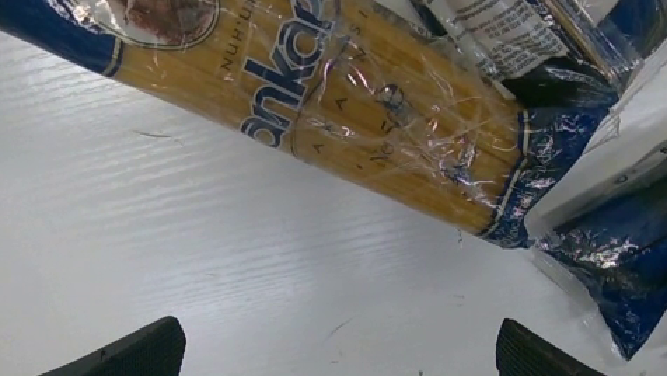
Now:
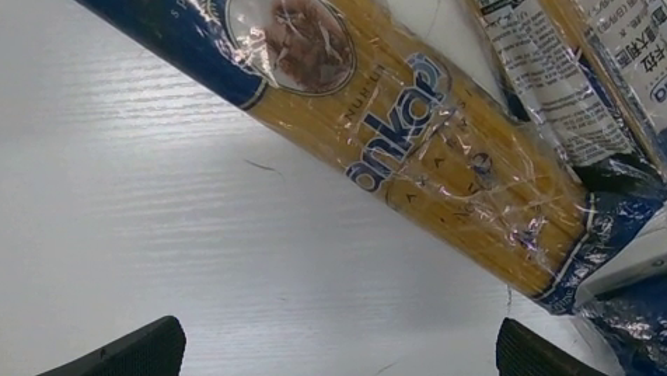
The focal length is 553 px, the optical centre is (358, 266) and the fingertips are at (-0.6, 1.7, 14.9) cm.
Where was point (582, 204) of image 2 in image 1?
[515, 124]
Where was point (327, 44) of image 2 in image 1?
out of view
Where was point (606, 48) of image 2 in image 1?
out of view
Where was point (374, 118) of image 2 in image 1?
[256, 63]
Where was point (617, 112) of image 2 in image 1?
[543, 9]
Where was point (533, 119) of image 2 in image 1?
[449, 32]
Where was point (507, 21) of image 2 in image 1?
out of view
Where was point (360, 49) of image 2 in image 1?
out of view
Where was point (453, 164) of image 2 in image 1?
[358, 103]
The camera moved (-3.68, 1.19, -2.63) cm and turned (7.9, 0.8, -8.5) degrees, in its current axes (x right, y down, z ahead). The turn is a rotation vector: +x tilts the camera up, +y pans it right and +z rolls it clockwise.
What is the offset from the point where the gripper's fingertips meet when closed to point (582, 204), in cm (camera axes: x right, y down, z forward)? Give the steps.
In image 1: (515, 124)
Lens distortion: small
Without the rotation = (515, 124) rotated by (-7.9, -0.8, 8.5) degrees = (516, 226)
Shift in x = 516 - 582 = -66 px
Pixels from centre = 516 - 358 = 158 px
Depth = (focal length × move right - pixels from centre × move ahead) / shift = (553 × (-3.68) - 158 × (-2.63)) / (-66) = (-2035.04 - (-415.54)) / (-66) = -1619.5 / (-66) = 24.5 cm
Right of the camera = (x - centre x) × depth / focal length = (582 - 358) × 24.5 / 553 = 9.9 cm
Down from the camera = (y - centre y) × depth / focal length = (204 - 266) × 24.5 / 553 = -2.7 cm
Offset = (right, down, depth) - fingertips = (9.9, -2.7, 24.5) - (-0.6, 1.7, 14.9) = (10.5, -4.4, 9.6) cm
Is that point where the fingertips would close? no
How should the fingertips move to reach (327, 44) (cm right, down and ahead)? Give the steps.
In image 1: out of view, so can't triangulate
Depth by eye ≈ 21.8 cm
Right of the camera = (x - centre x) × depth / focal length = (327 - 358) × 21.8 / 553 = -1.2 cm
Down from the camera = (y - centre y) × depth / focal length = (44 - 266) × 21.8 / 553 = -8.8 cm
Offset = (right, down, depth) - fingertips = (-1.2, -8.8, 21.8) - (-0.6, 1.7, 14.9) = (-0.6, -10.5, 6.9) cm
Is that point where the fingertips would close? no
